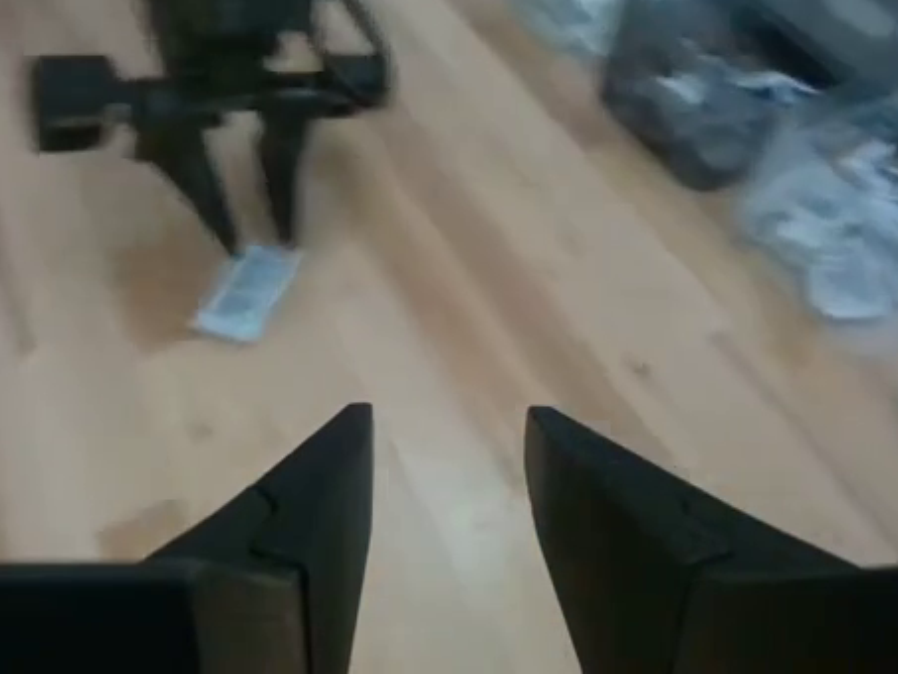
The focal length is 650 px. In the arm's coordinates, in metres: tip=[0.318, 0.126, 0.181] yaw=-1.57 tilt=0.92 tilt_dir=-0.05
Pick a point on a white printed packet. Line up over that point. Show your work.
White printed packet: pixel (232, 318)
Spot straight below the gripper: (383, 603)
Offset right in the picture: about -0.081 m
Offset up in the picture: about 0.138 m
Picture right, in the arm's axes = (cos(yaw), sin(yaw)) = (cos(-1.57), sin(-1.57)) = (0.001, -1.000)
Picture up, in the arm's axes = (-sin(yaw), cos(yaw)) = (1.000, 0.001)
Move = offset right * picture right + offset up * picture up = -0.081 * (0.001, -1.000) + 0.138 * (1.000, 0.001) = (0.138, 0.081) m
Target = tip + move = (0.318, 0.126) + (0.138, 0.081) = (0.456, 0.207) m
Distance to move = sqrt(0.138^2 + 0.081^2) = 0.160 m
Already lined up (within 0.02 m)? 0.160 >= 0.02, so no
